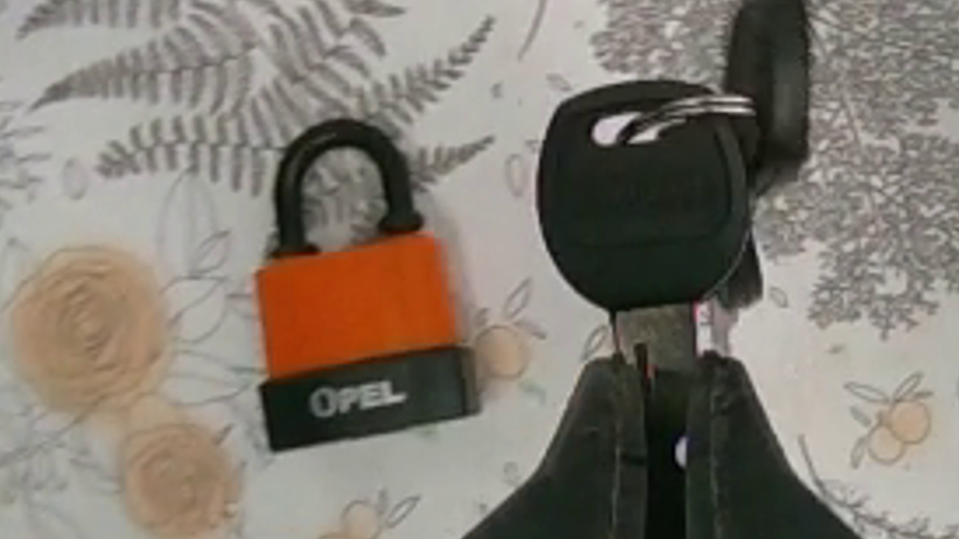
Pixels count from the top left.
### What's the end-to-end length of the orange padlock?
7.2cm

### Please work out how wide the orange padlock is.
4.2cm

